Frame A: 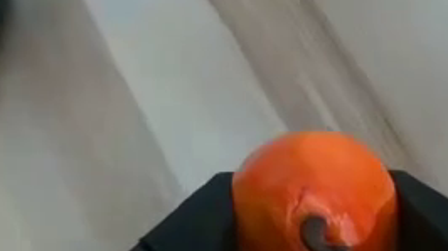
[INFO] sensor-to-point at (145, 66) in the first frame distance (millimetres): 155
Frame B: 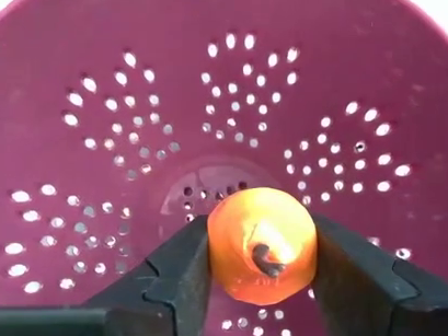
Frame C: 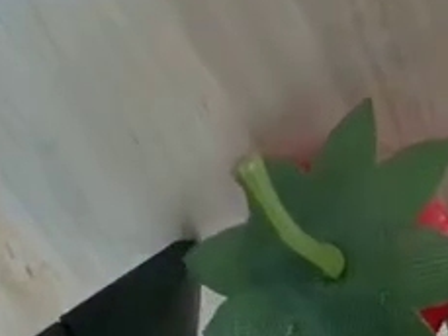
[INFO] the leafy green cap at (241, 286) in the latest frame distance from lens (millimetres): 88
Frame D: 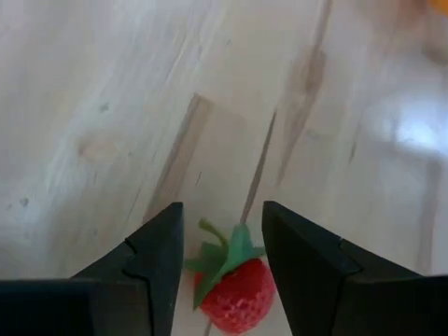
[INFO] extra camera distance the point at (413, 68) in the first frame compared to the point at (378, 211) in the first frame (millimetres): 50
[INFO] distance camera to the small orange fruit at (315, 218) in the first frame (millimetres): 84
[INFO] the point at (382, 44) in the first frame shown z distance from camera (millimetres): 141
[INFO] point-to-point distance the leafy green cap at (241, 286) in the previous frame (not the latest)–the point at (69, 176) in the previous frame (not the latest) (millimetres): 36
